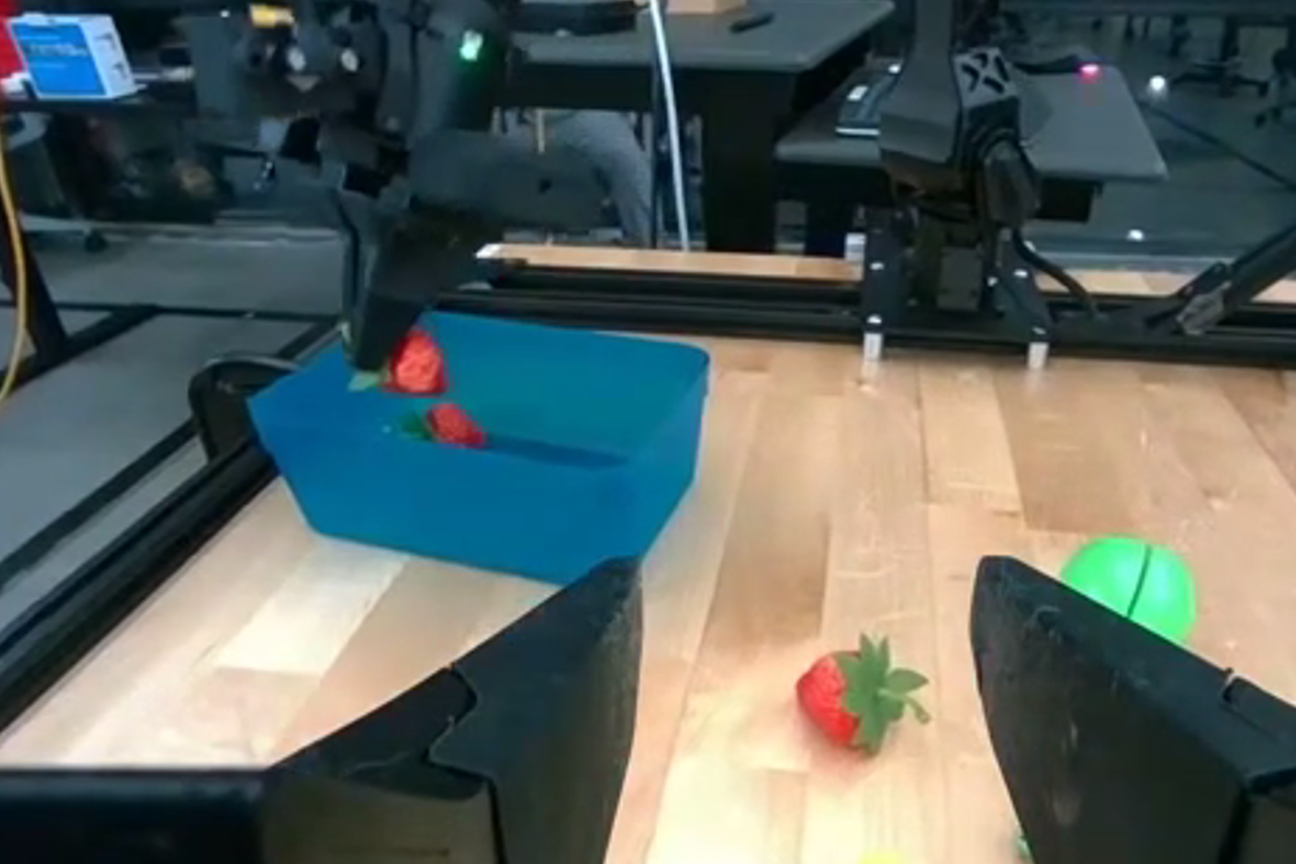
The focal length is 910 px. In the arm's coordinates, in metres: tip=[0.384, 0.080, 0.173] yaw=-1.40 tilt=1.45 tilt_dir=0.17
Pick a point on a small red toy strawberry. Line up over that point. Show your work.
Small red toy strawberry: pixel (419, 360)
Where the gripper would land: below the image
Offset right in the image ≈ -0.155 m
Offset up in the image ≈ 0.299 m
Image right, in the arm's axes = (cos(yaw), sin(yaw)) = (cos(-1.40), sin(-1.40)) = (0.170, -0.985)
Image up, in the arm's axes = (-sin(yaw), cos(yaw)) = (0.985, 0.170)
Move = offset right × image right + offset up × image up = -0.155 × (0.170, -0.985) + 0.299 × (0.985, 0.170) = (0.268, 0.204) m
Target = tip + move = (0.384, 0.080) + (0.268, 0.204) = (0.652, 0.284) m
Length of the move = √(0.268² + 0.204²) = 0.337 m
Lined up already (within 0.02 m)? 0.337 ≥ 0.02, so no
